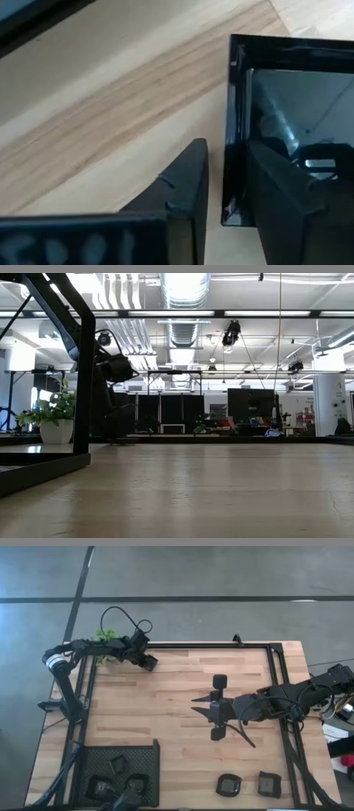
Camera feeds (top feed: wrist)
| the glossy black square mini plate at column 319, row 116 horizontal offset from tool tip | Right: 3.1 centimetres |
